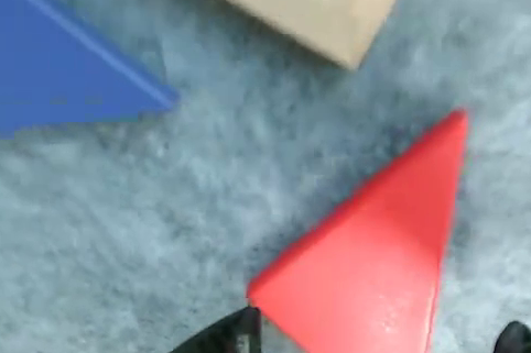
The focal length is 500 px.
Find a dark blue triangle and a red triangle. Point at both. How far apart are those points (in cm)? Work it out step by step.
Dark blue triangle: pixel (30, 65), depth ~ 10.5 cm
Red triangle: pixel (350, 290), depth ~ 12.1 cm
Difference in the image plane ~ 8.5 cm
Depth difference = 12.1 - 10.5 = 1.6 cm
Total distance = sqrt(difference in the image plane**2 + depth difference**2) = sqrt(8.5**2 + 1.6**2) = 8.6 cm
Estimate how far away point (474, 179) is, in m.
0.120
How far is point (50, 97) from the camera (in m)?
0.108
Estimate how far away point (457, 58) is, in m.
0.109
